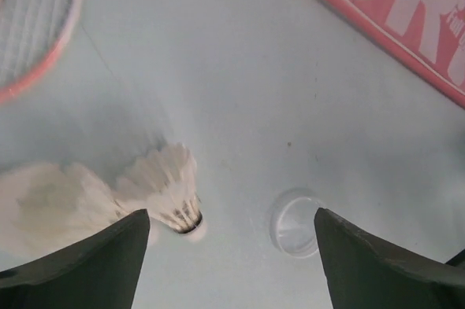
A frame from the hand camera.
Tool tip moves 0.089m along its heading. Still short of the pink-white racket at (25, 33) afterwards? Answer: Yep
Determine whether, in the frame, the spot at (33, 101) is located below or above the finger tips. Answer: Above
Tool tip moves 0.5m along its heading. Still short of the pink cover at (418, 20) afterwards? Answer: Nope
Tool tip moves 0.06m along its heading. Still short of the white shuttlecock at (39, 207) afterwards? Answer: Nope
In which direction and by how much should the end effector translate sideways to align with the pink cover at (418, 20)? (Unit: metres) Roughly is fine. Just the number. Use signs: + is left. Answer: -0.20
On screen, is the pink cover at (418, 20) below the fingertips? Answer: Nope
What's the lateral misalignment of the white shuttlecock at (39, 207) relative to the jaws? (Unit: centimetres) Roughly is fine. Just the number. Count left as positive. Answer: 13
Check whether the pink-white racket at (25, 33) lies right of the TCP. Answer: Nope
